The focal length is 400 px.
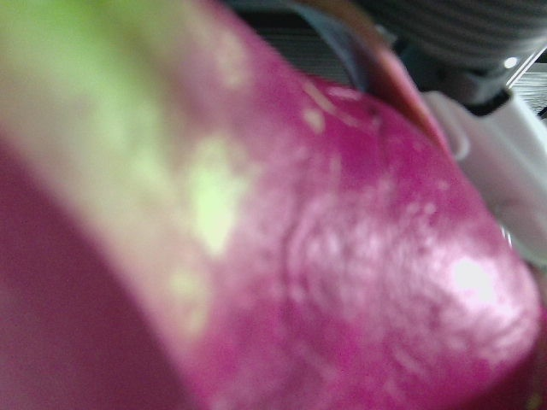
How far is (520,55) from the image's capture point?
0.160 metres

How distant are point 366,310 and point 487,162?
119 millimetres

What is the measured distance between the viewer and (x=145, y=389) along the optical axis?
10.9 centimetres

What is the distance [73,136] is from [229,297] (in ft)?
0.208

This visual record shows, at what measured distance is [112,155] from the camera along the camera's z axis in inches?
4.40

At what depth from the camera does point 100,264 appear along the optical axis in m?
0.109

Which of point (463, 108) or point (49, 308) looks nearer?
point (49, 308)

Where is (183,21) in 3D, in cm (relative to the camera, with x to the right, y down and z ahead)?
(-2.5, -5.0, 10.8)

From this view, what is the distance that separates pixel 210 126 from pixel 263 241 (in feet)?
0.122

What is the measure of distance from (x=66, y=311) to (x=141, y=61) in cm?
7.3

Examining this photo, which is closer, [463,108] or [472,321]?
[472,321]

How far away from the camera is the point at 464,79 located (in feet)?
0.572

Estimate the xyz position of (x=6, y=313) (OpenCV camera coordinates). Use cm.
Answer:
(-7.7, 3.2, 11.3)

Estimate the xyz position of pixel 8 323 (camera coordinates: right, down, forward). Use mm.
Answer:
(-76, 34, 112)

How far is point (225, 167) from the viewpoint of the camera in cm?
11.6

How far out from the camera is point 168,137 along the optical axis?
4.47 inches

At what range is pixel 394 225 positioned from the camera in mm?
123

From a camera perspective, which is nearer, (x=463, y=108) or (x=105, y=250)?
(x=105, y=250)

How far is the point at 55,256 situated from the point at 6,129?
3.7 centimetres

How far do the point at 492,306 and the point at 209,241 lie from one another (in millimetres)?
92

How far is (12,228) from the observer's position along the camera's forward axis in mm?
109
